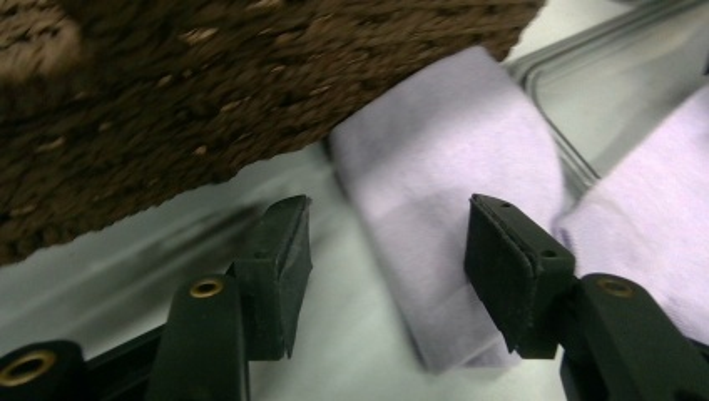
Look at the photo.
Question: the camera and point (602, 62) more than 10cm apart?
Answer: Yes.

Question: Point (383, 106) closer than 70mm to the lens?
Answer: No.

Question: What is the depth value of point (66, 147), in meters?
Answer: 0.076m.

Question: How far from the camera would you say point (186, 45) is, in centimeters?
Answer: 7.0cm.

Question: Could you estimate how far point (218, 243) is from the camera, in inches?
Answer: 4.4in.

